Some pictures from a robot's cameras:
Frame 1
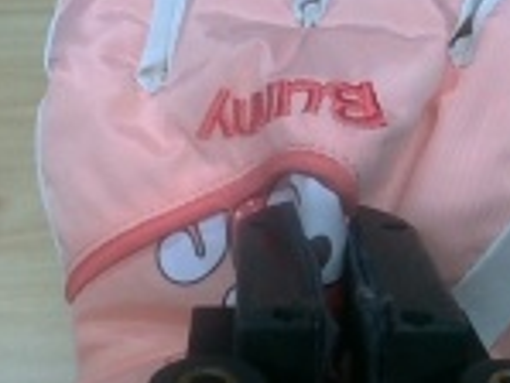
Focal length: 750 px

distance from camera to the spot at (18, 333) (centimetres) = 24
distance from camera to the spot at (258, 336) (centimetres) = 8
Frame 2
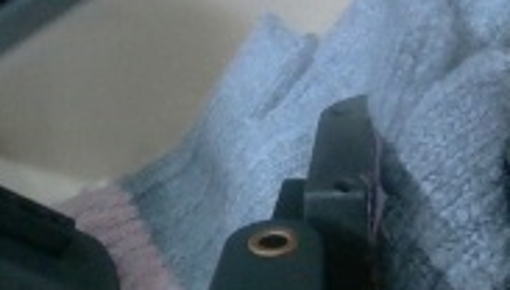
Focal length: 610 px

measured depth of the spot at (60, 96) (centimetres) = 23
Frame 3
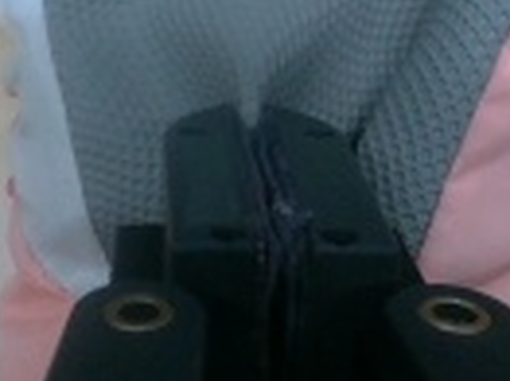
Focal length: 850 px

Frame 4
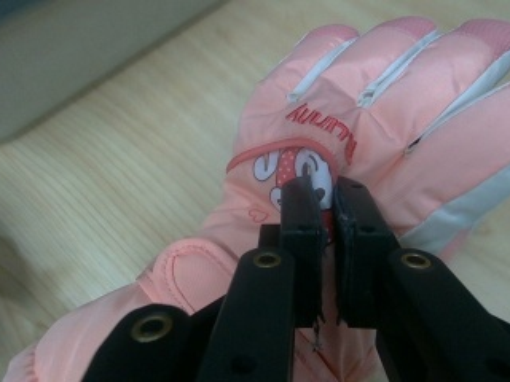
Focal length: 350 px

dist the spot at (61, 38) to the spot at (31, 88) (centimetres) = 4
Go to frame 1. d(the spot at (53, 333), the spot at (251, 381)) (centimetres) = 18
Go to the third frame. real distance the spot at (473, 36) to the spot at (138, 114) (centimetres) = 4
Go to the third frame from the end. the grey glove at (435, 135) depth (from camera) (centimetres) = 9
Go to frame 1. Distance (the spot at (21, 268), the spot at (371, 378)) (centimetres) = 20
